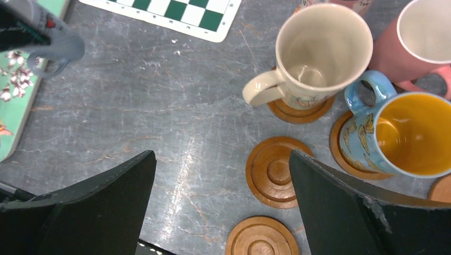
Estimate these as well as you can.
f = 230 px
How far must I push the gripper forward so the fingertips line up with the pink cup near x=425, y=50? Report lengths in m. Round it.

Roughly 0.20 m

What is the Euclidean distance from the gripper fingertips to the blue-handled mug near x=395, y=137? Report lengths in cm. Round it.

Roughly 30 cm

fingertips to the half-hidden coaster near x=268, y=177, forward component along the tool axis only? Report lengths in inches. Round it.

Roughly 3 in

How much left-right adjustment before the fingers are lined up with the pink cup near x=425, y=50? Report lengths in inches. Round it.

Right by 11 in

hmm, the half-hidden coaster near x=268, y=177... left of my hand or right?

Right

